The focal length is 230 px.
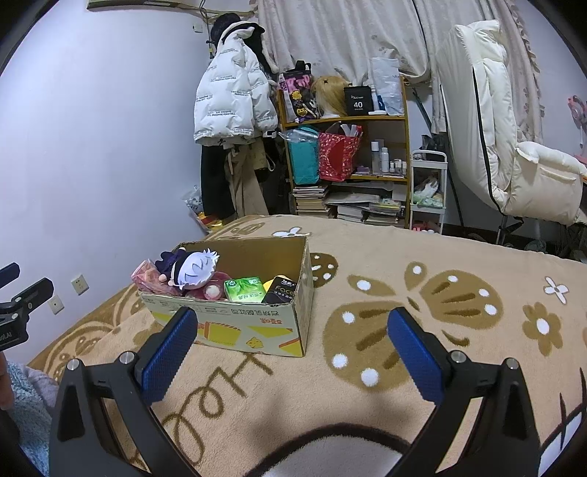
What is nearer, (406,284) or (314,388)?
(314,388)

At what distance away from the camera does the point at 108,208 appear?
0.920 m

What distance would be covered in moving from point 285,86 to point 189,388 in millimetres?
1300

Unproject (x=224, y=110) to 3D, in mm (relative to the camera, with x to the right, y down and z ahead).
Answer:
(-323, -630, 909)

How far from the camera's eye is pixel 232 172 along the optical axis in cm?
124.4

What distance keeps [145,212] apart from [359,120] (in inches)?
51.03

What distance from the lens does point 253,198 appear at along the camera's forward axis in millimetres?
1348

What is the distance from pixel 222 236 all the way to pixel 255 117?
0.695 meters

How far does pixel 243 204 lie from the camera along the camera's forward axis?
1369mm

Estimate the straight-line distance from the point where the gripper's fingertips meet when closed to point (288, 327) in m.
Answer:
0.136

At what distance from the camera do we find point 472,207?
3.554ft

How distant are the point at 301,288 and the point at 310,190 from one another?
1067mm

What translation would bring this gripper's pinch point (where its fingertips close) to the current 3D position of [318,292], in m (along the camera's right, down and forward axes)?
(0.044, 0.051, 0.263)

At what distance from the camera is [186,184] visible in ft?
4.334

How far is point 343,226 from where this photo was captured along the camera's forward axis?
621 millimetres

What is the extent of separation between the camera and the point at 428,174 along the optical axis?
3.566 feet

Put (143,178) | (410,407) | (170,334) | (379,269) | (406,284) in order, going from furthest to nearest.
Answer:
1. (143,178)
2. (379,269)
3. (406,284)
4. (410,407)
5. (170,334)

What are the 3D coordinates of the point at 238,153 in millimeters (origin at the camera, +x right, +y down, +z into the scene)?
(-311, -515, 1205)

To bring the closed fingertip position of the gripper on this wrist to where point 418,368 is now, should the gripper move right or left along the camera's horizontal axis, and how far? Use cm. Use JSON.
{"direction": "right", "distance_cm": 4.9}

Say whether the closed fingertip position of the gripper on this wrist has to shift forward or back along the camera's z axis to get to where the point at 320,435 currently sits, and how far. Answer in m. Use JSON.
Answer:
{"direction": "forward", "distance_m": 0.051}

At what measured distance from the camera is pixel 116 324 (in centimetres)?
37.1

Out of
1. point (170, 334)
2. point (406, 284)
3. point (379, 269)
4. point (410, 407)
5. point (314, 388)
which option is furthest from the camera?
point (379, 269)

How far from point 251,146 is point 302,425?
4.414 ft

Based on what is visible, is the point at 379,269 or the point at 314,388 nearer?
the point at 314,388

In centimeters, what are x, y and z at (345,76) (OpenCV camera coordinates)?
(30.9, -98.6, 104.4)

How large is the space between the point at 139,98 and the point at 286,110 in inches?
35.65

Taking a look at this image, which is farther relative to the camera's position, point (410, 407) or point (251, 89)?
point (251, 89)
